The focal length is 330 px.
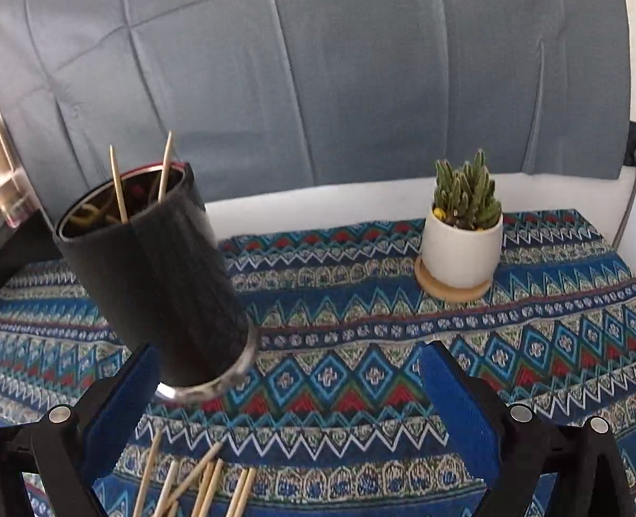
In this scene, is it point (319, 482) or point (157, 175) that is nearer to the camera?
point (319, 482)

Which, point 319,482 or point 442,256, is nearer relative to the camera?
point 319,482

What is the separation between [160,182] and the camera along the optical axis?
225 mm

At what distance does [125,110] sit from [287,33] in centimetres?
26.8

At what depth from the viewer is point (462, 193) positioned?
0.253 meters

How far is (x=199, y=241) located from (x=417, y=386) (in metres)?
0.190

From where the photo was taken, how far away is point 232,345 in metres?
0.249

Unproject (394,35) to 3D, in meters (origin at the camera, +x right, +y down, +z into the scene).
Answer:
(0.103, -0.277, 0.331)

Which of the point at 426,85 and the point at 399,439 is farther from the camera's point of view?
the point at 426,85

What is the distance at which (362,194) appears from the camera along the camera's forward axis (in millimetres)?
483

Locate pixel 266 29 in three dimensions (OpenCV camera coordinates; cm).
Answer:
(-5.8, -28.7, 33.3)

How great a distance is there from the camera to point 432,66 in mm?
352

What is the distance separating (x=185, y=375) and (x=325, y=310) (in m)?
0.140

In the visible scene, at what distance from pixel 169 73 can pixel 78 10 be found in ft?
0.694

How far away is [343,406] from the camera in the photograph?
224 mm

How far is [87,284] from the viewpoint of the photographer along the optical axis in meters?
0.170

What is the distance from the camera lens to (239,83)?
380 millimetres
